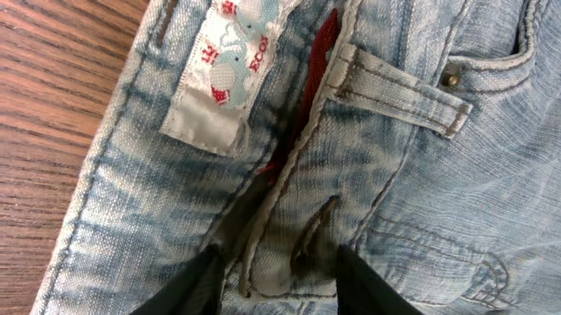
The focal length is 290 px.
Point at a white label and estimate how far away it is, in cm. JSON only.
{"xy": [232, 53], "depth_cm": 6.8}
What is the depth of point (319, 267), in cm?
9.8
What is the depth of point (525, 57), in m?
0.095
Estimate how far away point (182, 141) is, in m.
0.073
